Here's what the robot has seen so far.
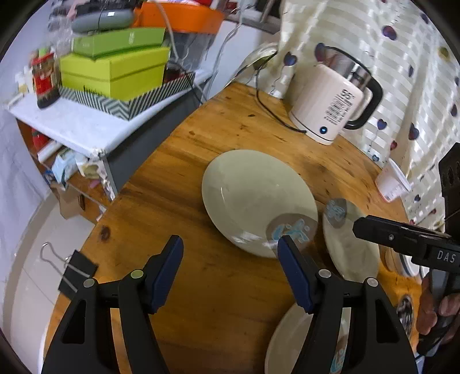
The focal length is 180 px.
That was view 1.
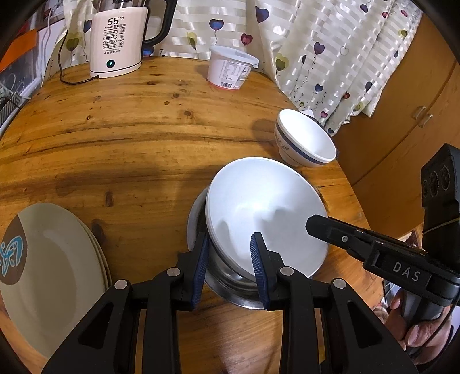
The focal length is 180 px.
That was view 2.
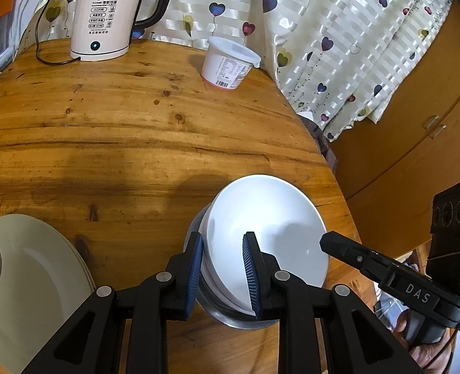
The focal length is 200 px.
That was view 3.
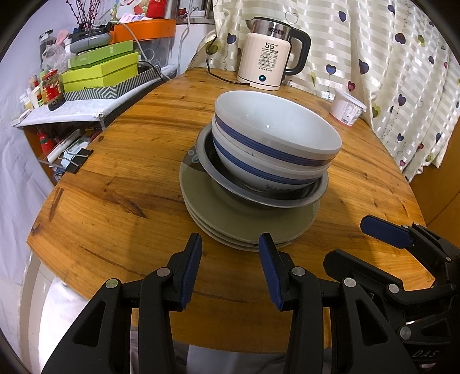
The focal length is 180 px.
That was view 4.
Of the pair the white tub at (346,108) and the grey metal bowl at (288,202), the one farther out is the white tub.
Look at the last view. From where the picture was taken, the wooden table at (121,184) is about 0.186 meters away.
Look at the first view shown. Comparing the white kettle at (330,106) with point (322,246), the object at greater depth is the white kettle at (330,106).
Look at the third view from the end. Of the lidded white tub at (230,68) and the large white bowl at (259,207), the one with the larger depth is the lidded white tub.
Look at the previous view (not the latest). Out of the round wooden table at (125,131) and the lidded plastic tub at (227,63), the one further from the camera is the lidded plastic tub.
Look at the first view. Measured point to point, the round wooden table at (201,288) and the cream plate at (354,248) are 0.231 meters apart.
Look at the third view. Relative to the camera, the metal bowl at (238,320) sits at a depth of 0.128 meters.
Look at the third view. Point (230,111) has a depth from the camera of 0.352 meters.
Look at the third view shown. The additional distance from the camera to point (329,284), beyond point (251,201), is 0.078 meters.
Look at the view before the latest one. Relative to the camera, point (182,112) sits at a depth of 0.294 meters.
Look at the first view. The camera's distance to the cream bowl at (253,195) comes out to 0.211 meters.
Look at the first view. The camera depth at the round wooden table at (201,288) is 0.143 meters.
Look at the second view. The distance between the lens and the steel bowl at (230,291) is 0.109 meters.
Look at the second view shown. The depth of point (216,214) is 0.129 meters.
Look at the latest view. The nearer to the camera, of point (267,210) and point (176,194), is point (267,210).
